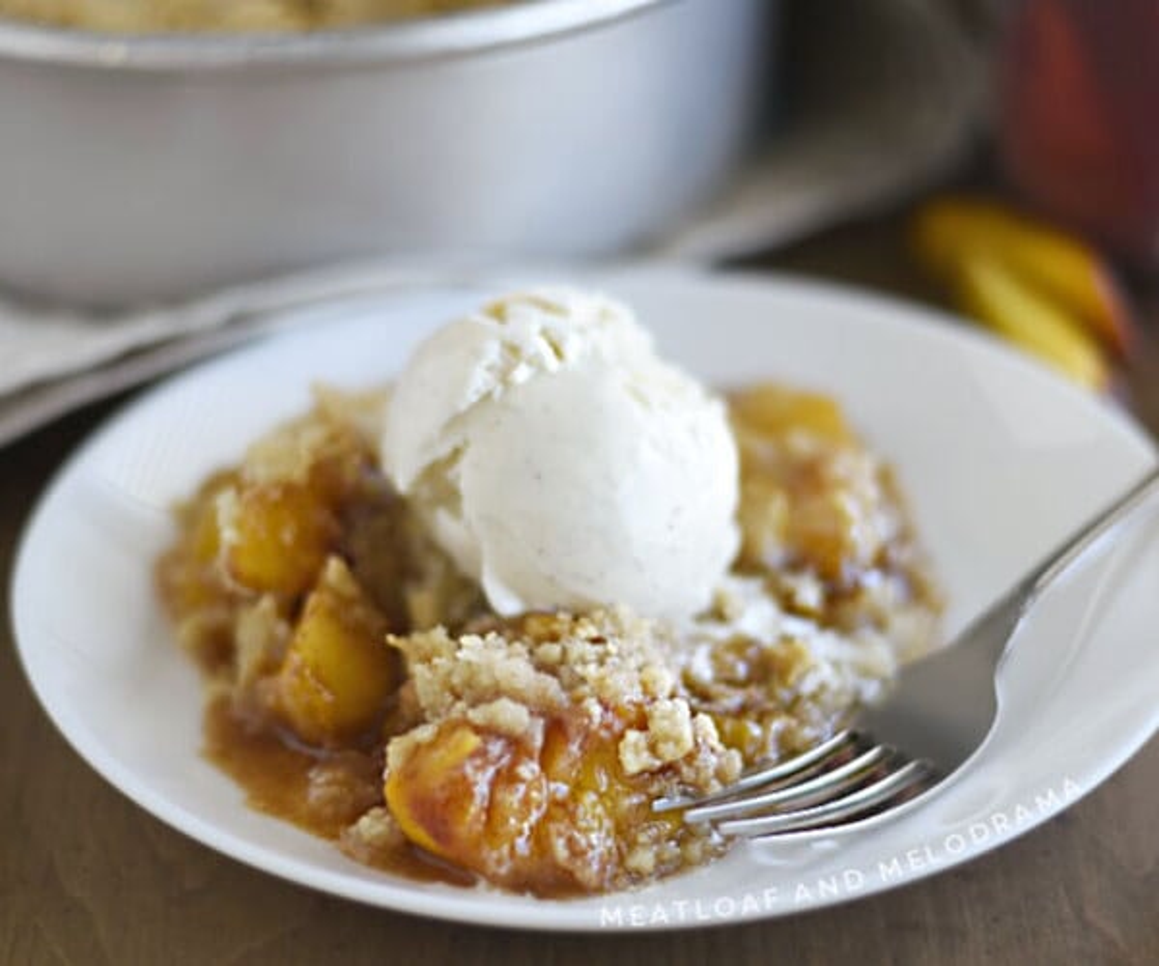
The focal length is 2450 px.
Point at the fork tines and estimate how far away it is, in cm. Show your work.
Pixel: (810, 789)
Endpoints: (653, 810), (930, 764)
Size in pixels = √((930 - 653)² + (810 - 764)²) = 281 px
Real size ≈ 4.5 cm
Depth = focal length × real size / size in pixels = 2450 × 4.5 / 281 = 39.2 cm
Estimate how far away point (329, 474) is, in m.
0.44
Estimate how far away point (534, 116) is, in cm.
51.6
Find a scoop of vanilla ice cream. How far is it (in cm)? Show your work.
Pixel: (565, 460)
Endpoints: (414, 356), (723, 568)
Size in pixels = √((723 - 414)² + (568 - 356)²) = 375 px
Real size ≈ 6.5 cm
Depth = focal length × real size / size in pixels = 2450 × 6.5 / 375 = 42.5 cm
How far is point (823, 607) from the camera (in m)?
0.45
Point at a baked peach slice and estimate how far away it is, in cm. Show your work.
Pixel: (532, 804)
Endpoints: (389, 773), (698, 835)
Size in pixels = √((698 - 389)² + (835 - 773)²) = 315 px
Real size ≈ 4.8 cm
Depth = focal length × real size / size in pixels = 2450 × 4.8 / 315 = 37.3 cm
